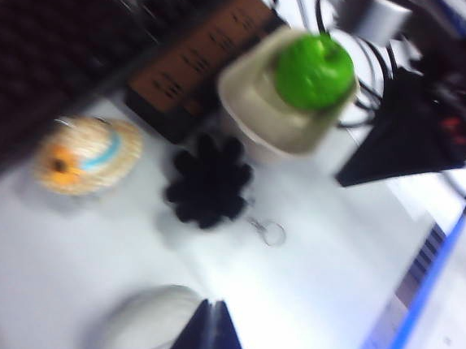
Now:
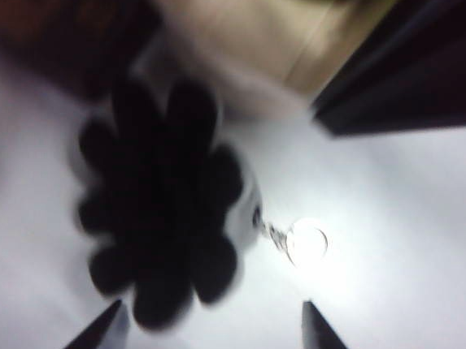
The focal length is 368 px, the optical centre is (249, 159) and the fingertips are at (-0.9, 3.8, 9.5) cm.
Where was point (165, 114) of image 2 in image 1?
[221, 150]
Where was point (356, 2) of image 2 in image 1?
[313, 116]
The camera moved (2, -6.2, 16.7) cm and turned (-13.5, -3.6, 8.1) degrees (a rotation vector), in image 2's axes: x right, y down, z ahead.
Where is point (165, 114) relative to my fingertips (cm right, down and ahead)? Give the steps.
Match in image 1: (221, 150)
Lens distortion: small
Without the rotation = (221, 150) rotated by (13.5, 3.6, -8.1) degrees = (236, 64)
Disparity in x = 236 - 165 = 71 px
Pixels from centre = 236 - 249 = -13 px
Depth = (focal length * move right - pixels from centre * move ahead) / disparity = (368 * 2 - (-13) * 16.7) / 71 = (736 - (-217.1)) / 71 = 953.1 / 71 = 13.4 cm
Right of the camera = (x - centre x) * depth / focal length = (165 - 249) * 13.4 / 368 = -3.1 cm
Down from the camera = (y - centre y) * depth / focal length = (114 - 159) * 13.4 / 368 = -1.6 cm
Offset = (right, down, depth) - fingertips = (-3.1, -1.6, 13.4) - (-0.9, 3.8, 9.5) = (-2.2, -5.4, 3.9) cm
Is that point where the fingertips would close? no
